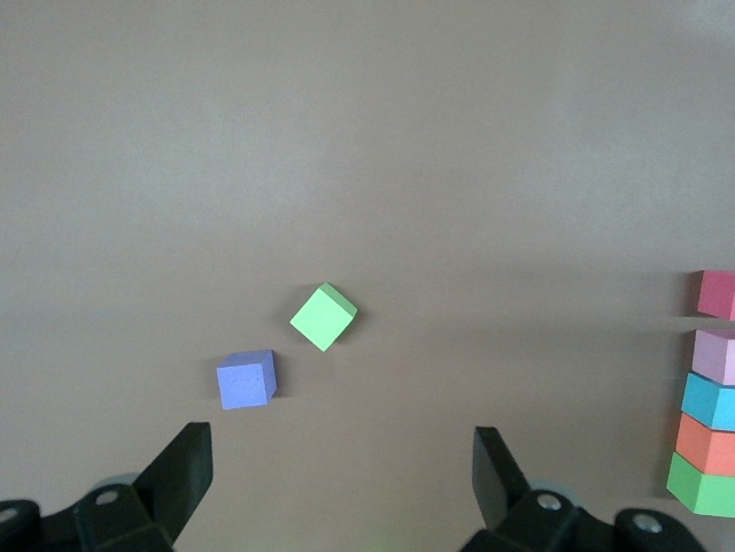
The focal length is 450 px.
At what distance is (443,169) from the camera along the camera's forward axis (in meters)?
0.604

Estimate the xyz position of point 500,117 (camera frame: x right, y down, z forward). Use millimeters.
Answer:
(172, -218, 592)

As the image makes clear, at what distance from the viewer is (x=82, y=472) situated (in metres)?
0.685

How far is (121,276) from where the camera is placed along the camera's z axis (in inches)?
25.00

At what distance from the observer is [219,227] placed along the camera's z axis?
621mm

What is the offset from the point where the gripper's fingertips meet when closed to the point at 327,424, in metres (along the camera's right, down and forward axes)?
(-0.054, 0.153, 0.501)

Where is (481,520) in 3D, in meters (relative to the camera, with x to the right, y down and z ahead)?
(0.172, 0.372, 0.688)

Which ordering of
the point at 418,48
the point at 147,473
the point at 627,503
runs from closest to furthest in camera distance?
the point at 147,473 → the point at 418,48 → the point at 627,503

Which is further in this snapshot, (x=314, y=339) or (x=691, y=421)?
(x=691, y=421)

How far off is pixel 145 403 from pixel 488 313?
0.527 metres

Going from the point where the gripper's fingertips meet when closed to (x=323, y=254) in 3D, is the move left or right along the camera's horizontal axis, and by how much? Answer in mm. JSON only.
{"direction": "left", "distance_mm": 57}

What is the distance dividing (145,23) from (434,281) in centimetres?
51.6

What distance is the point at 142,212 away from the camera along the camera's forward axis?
620mm

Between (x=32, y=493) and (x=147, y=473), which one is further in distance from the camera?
(x=32, y=493)

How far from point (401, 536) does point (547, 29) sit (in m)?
0.760

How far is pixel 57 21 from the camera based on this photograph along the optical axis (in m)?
0.582

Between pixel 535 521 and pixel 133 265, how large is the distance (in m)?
0.658

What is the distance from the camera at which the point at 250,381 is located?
59.5 centimetres

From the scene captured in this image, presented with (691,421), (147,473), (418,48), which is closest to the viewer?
(147,473)

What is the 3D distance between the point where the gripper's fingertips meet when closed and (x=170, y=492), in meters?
0.062

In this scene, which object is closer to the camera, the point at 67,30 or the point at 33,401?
the point at 67,30

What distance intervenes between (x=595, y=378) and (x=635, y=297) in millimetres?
131

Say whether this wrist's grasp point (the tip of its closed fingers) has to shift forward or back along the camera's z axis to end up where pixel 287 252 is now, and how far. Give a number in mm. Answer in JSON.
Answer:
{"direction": "forward", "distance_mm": 461}

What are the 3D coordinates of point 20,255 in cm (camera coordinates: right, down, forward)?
(-50.3, -3.6, 63.2)

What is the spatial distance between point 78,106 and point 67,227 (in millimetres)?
166

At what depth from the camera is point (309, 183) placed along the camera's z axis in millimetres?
610

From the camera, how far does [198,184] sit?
24.12 inches
